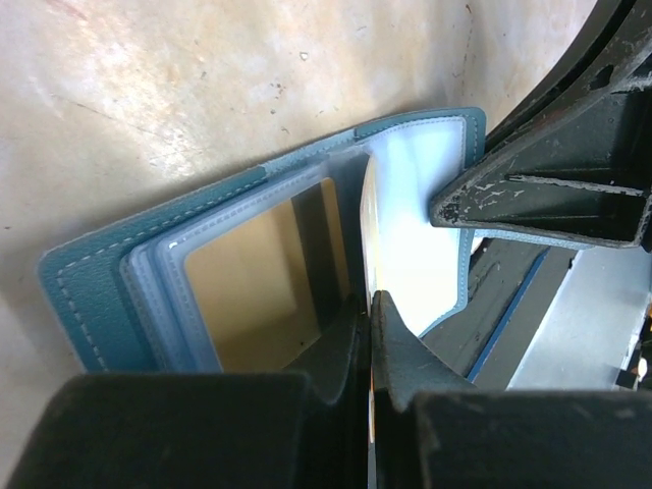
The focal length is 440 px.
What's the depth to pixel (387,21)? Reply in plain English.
About 15.4 cm from the camera.
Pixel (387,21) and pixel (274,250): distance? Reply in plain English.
My estimate is 9.1 cm.
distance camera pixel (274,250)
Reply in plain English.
Somewhere near 13.1 cm.
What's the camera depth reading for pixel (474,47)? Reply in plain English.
Roughly 19.6 cm.
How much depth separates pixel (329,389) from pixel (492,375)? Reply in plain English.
Close to 20.4 cm.
